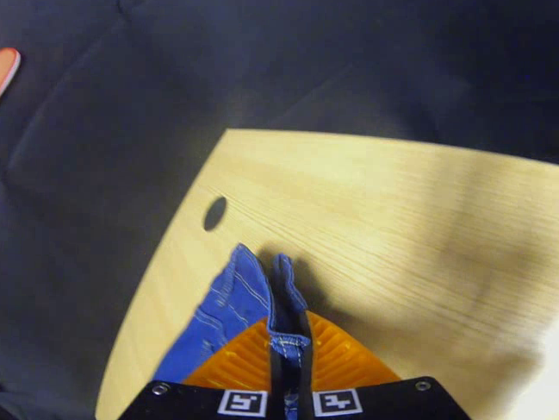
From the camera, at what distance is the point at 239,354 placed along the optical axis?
3.82 inches

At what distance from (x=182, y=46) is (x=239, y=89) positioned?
0.436 ft

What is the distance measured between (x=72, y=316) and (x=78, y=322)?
0.88 inches

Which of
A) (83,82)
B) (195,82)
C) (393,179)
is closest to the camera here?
(393,179)

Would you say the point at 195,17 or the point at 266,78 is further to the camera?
the point at 266,78

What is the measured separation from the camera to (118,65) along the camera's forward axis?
296 millimetres

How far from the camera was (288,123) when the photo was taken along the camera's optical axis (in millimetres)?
499

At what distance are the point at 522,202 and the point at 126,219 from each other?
49.8 centimetres

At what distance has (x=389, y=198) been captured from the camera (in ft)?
0.594

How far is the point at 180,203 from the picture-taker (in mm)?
459

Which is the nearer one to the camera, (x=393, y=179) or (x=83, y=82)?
(x=393, y=179)

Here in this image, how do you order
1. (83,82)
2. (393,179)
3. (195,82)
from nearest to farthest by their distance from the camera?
(393,179)
(83,82)
(195,82)

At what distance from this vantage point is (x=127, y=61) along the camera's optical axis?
11.83 inches

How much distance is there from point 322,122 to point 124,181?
37.6 centimetres

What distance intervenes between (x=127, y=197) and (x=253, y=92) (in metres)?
0.293

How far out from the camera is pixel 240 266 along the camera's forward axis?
22.4cm

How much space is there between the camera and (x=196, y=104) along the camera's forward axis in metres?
0.402

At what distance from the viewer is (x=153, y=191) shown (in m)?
0.423

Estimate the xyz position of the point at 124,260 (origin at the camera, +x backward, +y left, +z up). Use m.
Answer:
(-0.436, 0.280, -0.107)

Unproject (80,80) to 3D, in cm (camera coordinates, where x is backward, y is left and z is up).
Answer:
(-27.1, 28.3, 20.1)

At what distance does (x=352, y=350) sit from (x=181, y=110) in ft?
1.391

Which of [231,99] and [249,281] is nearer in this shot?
[249,281]

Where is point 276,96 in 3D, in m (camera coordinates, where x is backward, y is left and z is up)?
(-0.457, 0.007, 0.231)
